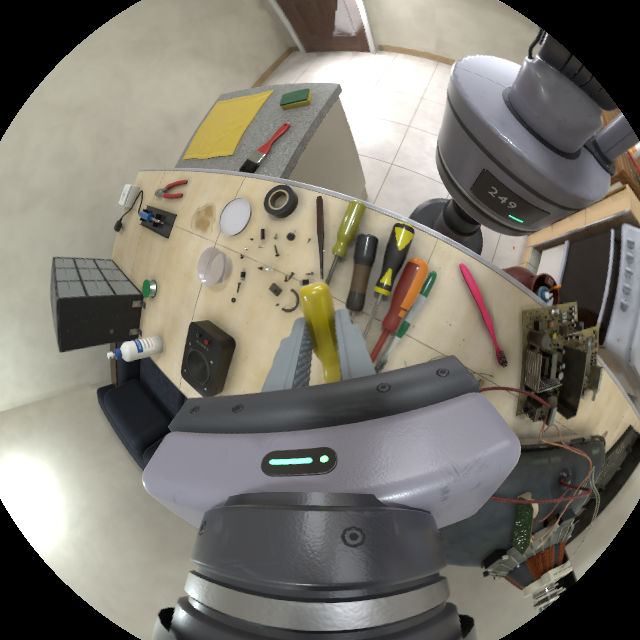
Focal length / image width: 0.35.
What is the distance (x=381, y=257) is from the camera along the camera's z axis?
1.073 ft

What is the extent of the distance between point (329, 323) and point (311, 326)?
0.045 feet

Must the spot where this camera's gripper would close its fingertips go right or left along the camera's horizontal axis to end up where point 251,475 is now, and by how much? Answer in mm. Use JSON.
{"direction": "left", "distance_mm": 20}

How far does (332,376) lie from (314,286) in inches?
3.04

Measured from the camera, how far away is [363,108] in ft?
3.78

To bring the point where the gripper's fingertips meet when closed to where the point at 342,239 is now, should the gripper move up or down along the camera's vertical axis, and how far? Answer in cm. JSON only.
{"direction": "up", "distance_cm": 12.7}

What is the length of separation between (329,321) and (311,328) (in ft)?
0.05

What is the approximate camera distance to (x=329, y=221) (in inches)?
13.64

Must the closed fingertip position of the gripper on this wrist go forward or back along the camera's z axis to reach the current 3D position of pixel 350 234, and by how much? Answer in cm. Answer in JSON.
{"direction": "forward", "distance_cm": 12.9}

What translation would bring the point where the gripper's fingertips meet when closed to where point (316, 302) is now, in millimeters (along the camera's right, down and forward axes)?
(-5, -18, -28)

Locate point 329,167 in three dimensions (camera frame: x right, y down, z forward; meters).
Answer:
(0.035, -0.563, 0.682)

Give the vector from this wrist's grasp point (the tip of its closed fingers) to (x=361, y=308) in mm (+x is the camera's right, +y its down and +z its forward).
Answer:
(58, -22, 135)

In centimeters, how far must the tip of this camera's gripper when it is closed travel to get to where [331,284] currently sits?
18.2

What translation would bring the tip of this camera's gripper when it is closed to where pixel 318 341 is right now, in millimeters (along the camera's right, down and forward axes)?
(-4, 11, -16)

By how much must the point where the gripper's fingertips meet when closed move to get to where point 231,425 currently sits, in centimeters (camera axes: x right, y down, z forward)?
(-3.2, 2.9, -12.3)

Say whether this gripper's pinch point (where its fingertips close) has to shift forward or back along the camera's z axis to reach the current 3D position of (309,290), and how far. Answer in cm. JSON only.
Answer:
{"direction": "back", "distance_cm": 2.9}

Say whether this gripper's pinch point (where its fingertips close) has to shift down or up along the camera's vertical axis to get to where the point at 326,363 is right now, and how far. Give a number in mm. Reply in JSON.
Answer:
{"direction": "down", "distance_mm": 30}

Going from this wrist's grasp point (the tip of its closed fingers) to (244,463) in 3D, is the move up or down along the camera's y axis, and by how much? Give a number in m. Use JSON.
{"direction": "down", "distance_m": 0.032}

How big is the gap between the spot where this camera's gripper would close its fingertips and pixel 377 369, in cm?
18.4

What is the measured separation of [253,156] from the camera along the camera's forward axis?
503 millimetres
